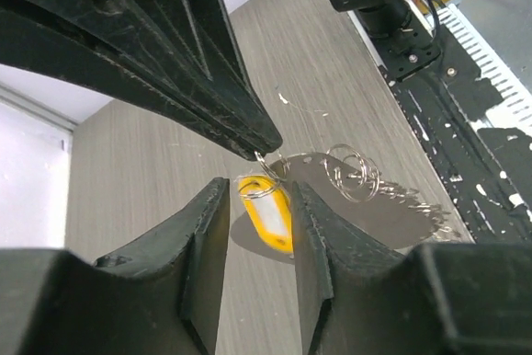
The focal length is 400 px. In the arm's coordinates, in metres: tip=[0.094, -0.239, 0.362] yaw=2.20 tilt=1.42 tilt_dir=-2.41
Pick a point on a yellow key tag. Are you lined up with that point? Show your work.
Yellow key tag: at (266, 200)
Where the gripper would land if it went straight down: (455, 299)
Error right in the picture ~ -0.010 m
Error up in the picture ~ 0.005 m
Picture right, in the arm's axes = (cos(yaw), sin(yaw)) = (cos(2.20), sin(2.20)) = (-0.589, 0.808)
Picture up, in the arm's axes = (-sin(yaw), cos(yaw)) = (-0.808, -0.589)
Move = error right * picture right + error up * picture up = -0.010 * (-0.589, 0.808) + 0.005 * (-0.808, -0.589) = (0.002, -0.011) m
Goal = tip + move = (0.094, -0.239) + (0.002, -0.011) = (0.096, -0.250) m
Distance to move = sqrt(0.002**2 + (-0.011)**2) = 0.011 m
Lined up (within 0.02 m)? 0.011 < 0.02, so yes
